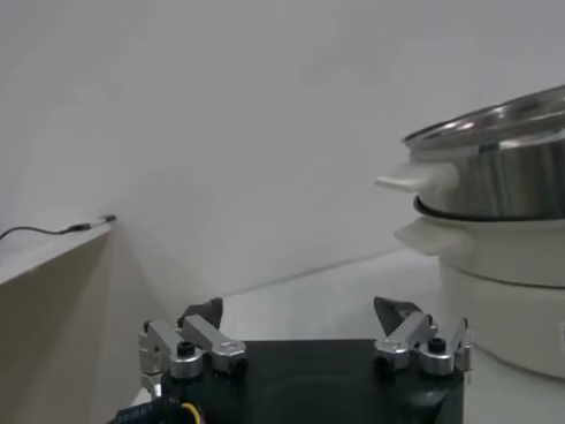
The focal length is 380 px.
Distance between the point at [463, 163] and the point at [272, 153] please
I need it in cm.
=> 42.7 cm
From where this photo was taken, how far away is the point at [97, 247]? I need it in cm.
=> 72.8 cm
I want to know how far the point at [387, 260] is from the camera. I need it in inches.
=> 26.5 in
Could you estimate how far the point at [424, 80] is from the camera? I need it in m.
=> 0.659 m
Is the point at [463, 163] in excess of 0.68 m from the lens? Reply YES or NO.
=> NO
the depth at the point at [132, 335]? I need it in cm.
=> 76.4 cm
